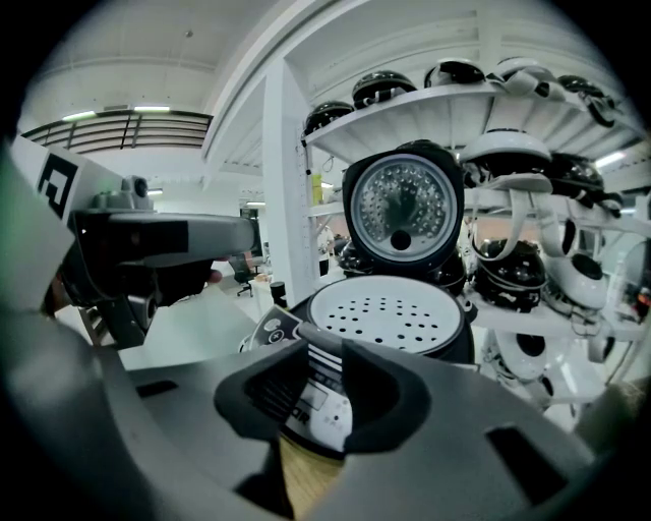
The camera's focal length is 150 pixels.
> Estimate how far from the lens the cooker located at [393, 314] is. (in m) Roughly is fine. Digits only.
0.26
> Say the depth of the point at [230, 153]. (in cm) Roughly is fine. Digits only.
186
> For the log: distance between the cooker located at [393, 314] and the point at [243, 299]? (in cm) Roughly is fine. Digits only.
333
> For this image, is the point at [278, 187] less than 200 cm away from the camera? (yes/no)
Yes.
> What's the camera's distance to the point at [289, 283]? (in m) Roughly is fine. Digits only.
0.89
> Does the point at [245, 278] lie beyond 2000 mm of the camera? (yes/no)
Yes.
